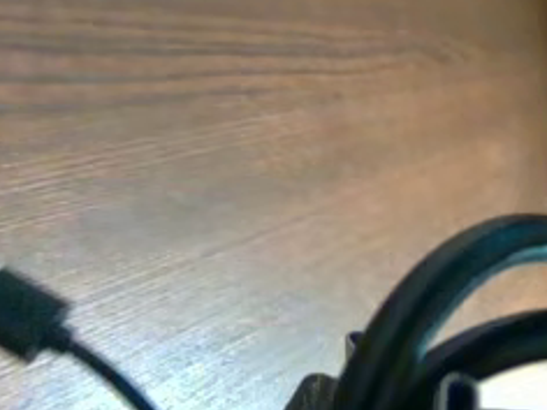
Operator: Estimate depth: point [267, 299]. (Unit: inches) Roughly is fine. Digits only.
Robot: 15
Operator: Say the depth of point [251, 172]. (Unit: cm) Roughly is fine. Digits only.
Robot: 37
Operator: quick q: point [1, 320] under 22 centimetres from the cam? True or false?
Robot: True
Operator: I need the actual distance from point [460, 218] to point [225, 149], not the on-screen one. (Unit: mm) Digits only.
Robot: 266
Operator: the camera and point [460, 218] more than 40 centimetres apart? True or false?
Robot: True
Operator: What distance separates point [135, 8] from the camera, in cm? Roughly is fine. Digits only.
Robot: 31
